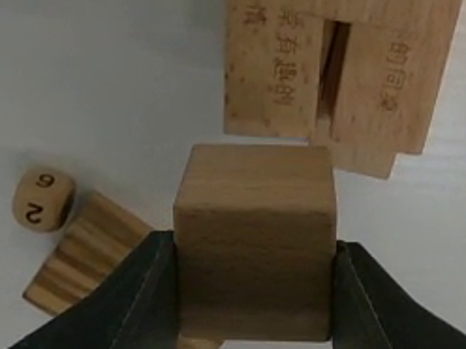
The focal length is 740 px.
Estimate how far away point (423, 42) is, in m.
0.179
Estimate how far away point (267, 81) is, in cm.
18.8
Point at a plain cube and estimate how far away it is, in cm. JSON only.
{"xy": [254, 212], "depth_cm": 13.0}
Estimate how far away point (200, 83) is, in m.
0.222
